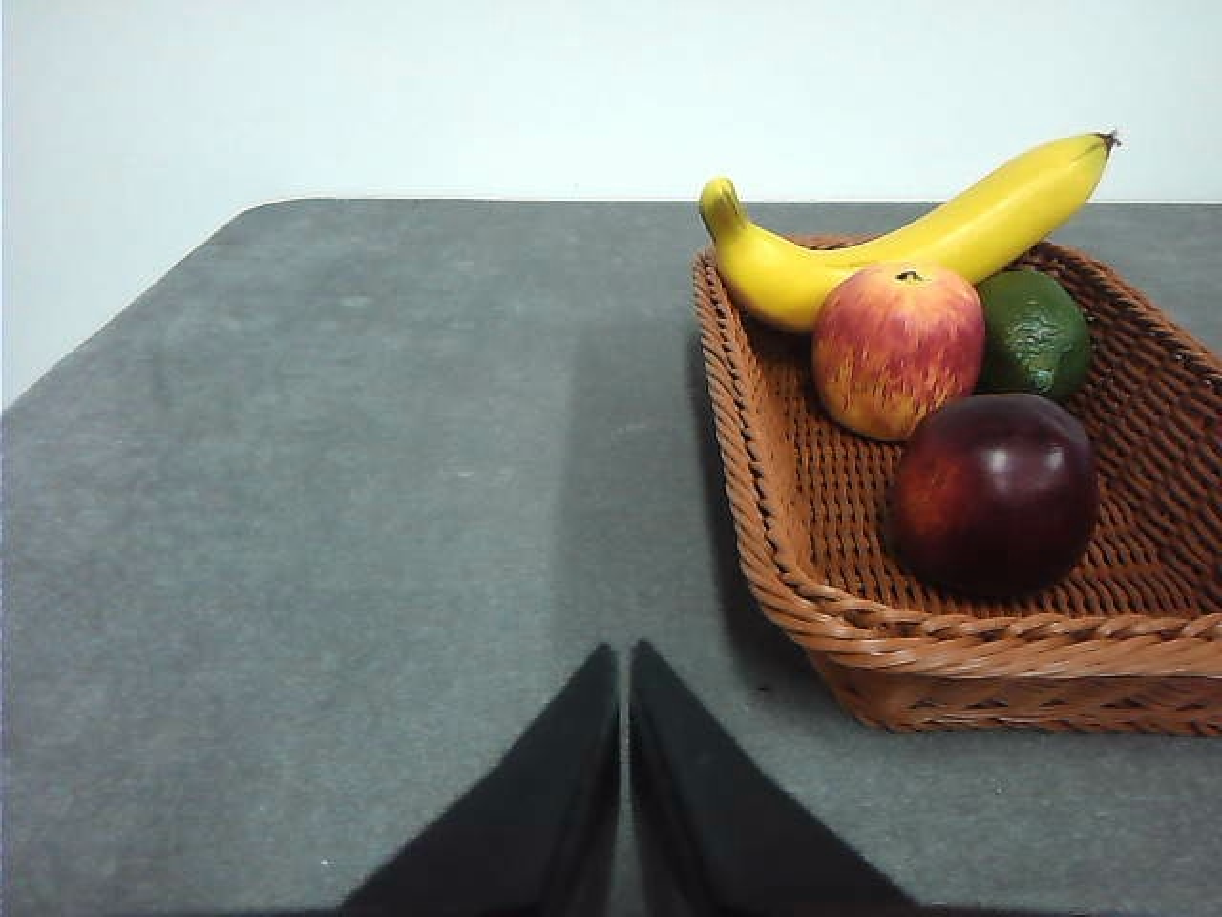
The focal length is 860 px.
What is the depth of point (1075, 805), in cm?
23.8
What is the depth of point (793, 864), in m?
0.07
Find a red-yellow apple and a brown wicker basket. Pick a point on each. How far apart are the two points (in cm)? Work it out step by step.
Red-yellow apple: pixel (896, 348), depth ≈ 34.0 cm
Brown wicker basket: pixel (917, 652), depth ≈ 20.5 cm
Offset in the image plane ≈ 9.6 cm
Depth offset = 34.0 - 20.5 = 13.5 cm
Total distance = √(offset in the image plane² + depth offset²) = √(9.6² + 13.5²) = 16.6 cm
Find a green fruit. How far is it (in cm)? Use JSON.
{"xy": [1032, 331], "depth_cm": 36.5}
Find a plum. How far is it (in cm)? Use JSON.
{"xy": [993, 490], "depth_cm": 26.4}
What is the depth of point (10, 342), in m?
0.75
